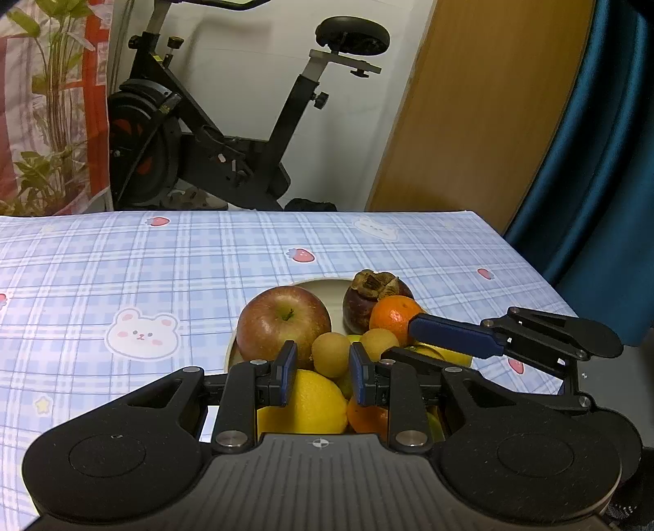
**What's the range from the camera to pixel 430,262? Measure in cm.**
38.0 centimetres.

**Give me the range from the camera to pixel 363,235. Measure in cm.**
39.2 centimetres.

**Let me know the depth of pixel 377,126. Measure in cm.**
105.1 centimetres.

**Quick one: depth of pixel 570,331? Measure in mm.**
133 millimetres.

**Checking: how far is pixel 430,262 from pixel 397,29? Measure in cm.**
95.8 centimetres.

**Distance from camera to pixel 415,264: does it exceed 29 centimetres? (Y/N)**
Y.

